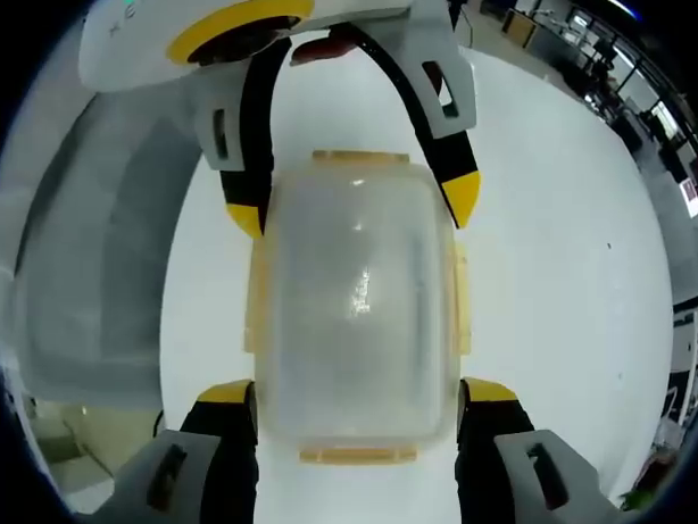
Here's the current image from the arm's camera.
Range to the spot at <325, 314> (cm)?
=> 14.8 cm
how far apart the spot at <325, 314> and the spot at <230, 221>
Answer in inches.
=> 5.5 in
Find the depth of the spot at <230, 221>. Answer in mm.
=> 211 mm
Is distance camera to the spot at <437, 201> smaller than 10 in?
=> yes
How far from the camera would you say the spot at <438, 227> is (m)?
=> 0.158 m
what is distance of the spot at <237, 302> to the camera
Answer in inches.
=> 7.5 in
